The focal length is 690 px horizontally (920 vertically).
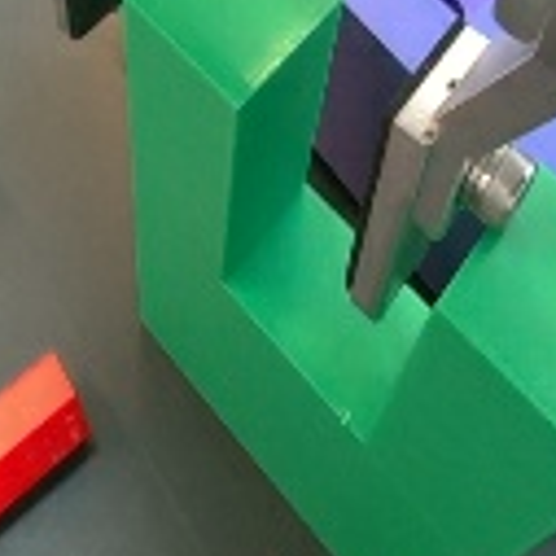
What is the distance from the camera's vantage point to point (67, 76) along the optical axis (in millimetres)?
242

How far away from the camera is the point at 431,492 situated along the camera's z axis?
5.62 inches

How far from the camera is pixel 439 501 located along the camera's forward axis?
0.142 meters

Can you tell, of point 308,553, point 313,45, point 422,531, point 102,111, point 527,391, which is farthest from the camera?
point 102,111

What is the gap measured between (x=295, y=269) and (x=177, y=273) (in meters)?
0.031

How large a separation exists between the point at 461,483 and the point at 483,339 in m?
0.032

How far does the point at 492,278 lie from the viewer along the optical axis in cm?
11.4

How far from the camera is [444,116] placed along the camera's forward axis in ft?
0.356

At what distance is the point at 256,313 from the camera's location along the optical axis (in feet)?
0.504

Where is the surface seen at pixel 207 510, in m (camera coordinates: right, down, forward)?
(-0.020, 0.048, 0.190)

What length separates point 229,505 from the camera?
0.191 meters

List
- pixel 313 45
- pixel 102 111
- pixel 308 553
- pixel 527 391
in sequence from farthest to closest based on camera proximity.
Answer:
pixel 102 111 > pixel 308 553 > pixel 313 45 > pixel 527 391

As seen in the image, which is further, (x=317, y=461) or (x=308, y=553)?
(x=308, y=553)

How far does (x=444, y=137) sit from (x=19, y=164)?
16.3 centimetres

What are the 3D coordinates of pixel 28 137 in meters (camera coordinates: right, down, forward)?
(-0.087, -0.037, 0.230)

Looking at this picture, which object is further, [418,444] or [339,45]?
[339,45]

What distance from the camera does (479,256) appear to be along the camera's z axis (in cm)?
11.6

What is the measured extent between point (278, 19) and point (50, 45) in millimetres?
151

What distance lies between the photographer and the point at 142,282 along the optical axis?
0.192 meters

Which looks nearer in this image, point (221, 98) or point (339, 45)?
point (221, 98)

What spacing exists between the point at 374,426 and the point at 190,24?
2.85 inches

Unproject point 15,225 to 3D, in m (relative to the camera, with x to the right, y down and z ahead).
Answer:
(-0.086, -0.013, 0.216)
